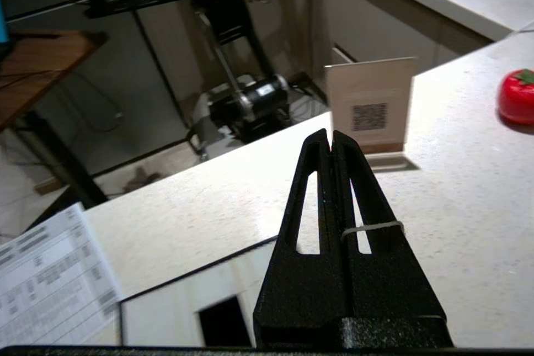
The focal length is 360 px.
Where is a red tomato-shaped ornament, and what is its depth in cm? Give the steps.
Location: (530, 91)
Endpoints: (528, 124), (529, 70)
Span in pixels = sqrt((529 - 528)**2 + (124 - 70)**2) = 54 px
Physical span ~ 7.6 cm
Distance from the camera = focal length * physical span / span in pixels = 360 * 7.6 / 54 = 50.7 cm
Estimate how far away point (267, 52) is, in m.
1.73
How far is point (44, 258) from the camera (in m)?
0.47
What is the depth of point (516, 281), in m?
0.38
